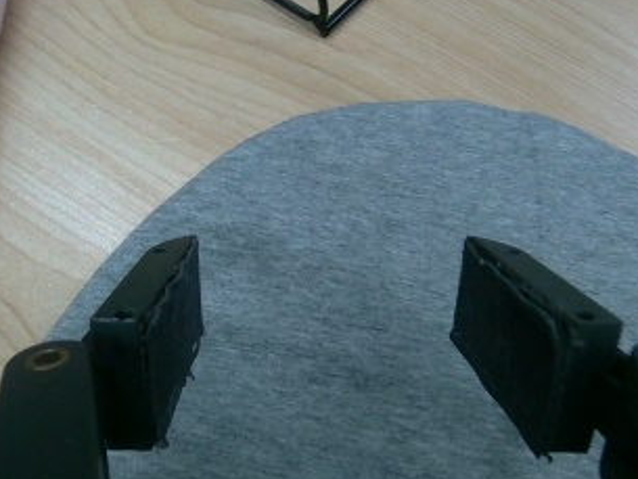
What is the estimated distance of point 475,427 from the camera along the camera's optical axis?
122 mm

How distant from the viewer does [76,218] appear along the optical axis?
0.423 feet

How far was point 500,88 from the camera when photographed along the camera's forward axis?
6.92 inches

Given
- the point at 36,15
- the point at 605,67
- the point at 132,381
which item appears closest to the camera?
the point at 132,381

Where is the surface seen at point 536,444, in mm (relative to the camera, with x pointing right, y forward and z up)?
(34, 74, -33)

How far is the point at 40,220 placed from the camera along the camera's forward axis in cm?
12.7

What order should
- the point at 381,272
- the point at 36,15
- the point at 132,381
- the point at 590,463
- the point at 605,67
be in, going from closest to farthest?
the point at 132,381 < the point at 590,463 < the point at 381,272 < the point at 36,15 < the point at 605,67

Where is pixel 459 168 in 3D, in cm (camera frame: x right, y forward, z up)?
(4.6, 15.2, 2.3)

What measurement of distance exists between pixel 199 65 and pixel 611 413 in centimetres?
15.1

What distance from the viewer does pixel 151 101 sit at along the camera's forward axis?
0.15 meters

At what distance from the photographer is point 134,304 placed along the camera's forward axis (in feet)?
0.23

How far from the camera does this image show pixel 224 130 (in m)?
0.15

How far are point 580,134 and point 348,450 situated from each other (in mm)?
131

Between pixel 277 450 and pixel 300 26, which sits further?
pixel 300 26

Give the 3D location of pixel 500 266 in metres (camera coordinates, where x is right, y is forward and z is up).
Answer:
(0.034, 0.088, -0.005)

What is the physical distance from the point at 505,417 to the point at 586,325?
0.07m

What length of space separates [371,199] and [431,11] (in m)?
0.10

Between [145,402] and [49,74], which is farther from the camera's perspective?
[49,74]

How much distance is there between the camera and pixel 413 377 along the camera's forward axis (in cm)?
12.4

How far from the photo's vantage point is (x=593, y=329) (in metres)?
0.07

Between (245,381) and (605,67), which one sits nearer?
(245,381)

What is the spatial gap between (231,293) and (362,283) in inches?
1.48
